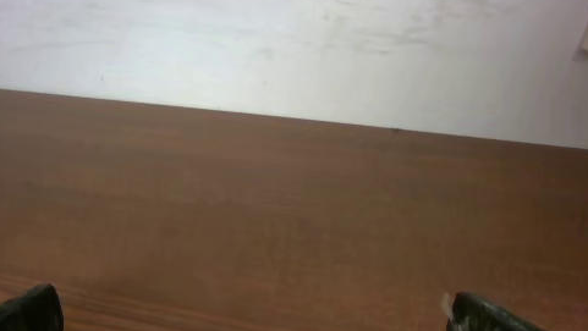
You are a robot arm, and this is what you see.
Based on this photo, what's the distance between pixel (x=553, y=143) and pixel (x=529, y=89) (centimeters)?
9.9 centimeters or so.
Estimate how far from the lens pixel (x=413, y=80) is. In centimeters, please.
I'd estimate 58.8 centimeters.
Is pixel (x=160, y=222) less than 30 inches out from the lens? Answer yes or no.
yes
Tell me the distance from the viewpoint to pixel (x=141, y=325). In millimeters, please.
Roughly 276 millimeters from the viewpoint.
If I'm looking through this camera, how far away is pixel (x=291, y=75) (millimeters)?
It's about 594 millimeters away.
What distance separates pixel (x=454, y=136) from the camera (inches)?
24.4 inches, roughly.
